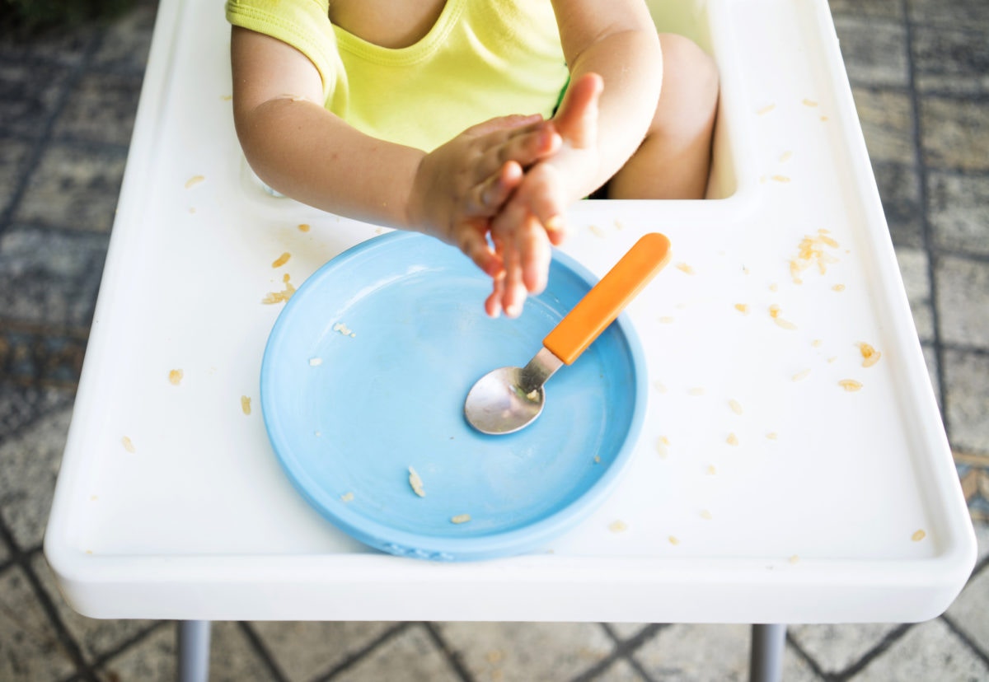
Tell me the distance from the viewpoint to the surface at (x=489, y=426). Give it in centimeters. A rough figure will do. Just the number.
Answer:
72
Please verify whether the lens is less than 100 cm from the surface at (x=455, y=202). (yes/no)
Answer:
Yes
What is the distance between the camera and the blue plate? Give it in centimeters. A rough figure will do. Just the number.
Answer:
74
